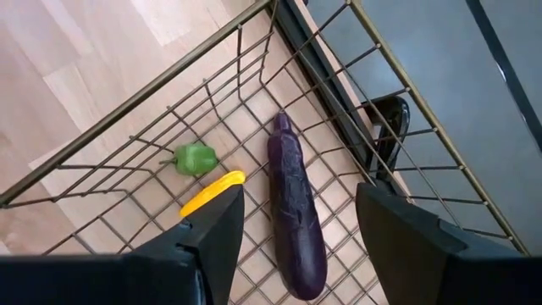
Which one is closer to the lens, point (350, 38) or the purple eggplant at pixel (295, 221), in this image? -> The purple eggplant at pixel (295, 221).
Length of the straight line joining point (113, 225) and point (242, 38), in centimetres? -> 20.1cm.
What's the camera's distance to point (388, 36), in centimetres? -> 118.8cm.
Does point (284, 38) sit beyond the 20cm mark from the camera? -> Yes.
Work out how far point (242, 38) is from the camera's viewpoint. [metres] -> 0.253m.
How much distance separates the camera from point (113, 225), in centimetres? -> 23.4cm.
